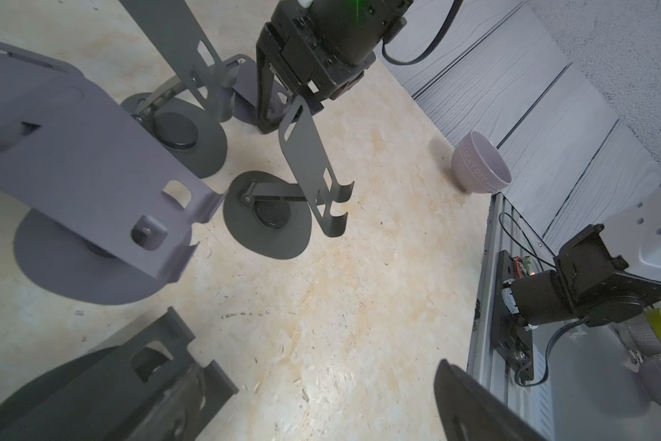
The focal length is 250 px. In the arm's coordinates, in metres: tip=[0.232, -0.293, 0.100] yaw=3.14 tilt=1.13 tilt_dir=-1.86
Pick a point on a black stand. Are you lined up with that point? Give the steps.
Black stand: pixel (102, 380)
Spot straight below the gripper: (244, 386)
Gap right in the image ~ -0.072 m
Gap up in the image ~ 0.000 m
Image right, in the arm's axes = (cos(yaw), sin(yaw)) = (cos(3.14), sin(3.14)) = (-1.000, 0.002)
Image up, in the arm's axes = (-sin(yaw), cos(yaw)) = (-0.002, -1.000)
Move = gap right * image right + gap up * image up = -0.072 * (-1.000, 0.002) + 0.000 * (-0.002, -1.000) = (0.072, 0.000) m
Goal = tip + move = (0.232, -0.293) + (0.072, 0.000) = (0.304, -0.293) m
Length of the move = sqrt(0.072**2 + 0.000**2) = 0.072 m
Lined up (within 0.02 m)? 0.072 >= 0.02, so no
